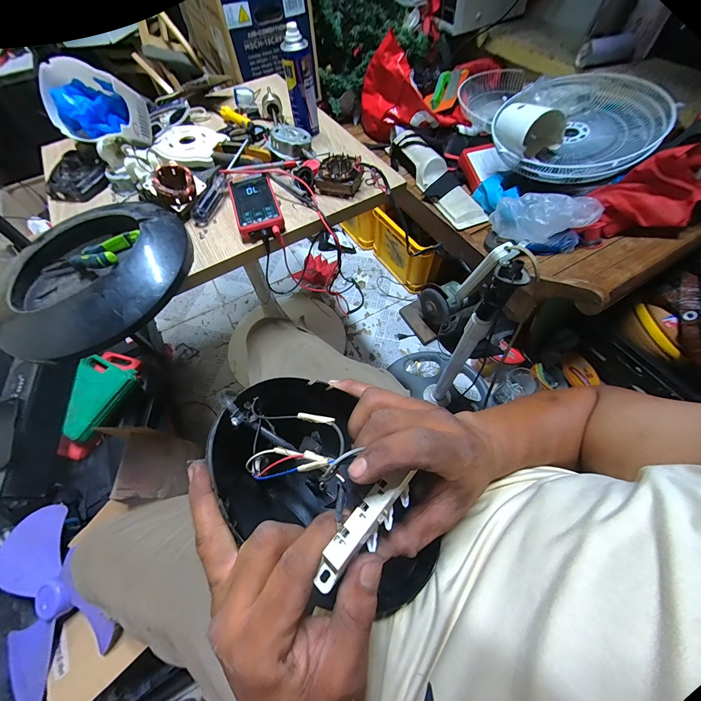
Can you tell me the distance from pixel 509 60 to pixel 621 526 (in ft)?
5.471

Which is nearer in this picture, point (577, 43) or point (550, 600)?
point (550, 600)

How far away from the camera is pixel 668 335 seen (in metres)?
0.829

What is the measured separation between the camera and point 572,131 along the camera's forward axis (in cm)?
90.5

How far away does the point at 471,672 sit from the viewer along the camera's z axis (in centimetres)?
18.3

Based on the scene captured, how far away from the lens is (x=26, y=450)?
2.393ft

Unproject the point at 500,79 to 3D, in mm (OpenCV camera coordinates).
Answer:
(594, -1071, 1204)

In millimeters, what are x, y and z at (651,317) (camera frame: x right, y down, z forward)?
(851, -93, 860)

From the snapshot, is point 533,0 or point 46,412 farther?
point 533,0

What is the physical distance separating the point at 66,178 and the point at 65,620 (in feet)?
2.955

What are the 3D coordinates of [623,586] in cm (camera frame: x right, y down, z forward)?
(14.6, 12.6, 16.2)

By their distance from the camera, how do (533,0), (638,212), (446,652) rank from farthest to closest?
1. (533,0)
2. (638,212)
3. (446,652)

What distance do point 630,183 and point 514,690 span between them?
1.097m

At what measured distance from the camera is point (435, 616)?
0.216m

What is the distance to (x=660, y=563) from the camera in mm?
160

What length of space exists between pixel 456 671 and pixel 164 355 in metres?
1.291

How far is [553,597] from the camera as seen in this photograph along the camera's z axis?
0.177 meters

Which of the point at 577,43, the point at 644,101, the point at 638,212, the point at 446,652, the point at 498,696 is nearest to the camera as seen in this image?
the point at 498,696

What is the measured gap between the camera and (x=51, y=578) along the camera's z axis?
2.105 ft

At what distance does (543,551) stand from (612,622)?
0.044m

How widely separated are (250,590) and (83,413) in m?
0.958

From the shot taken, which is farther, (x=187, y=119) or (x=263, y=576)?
(x=187, y=119)

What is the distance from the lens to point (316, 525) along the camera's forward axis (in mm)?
191
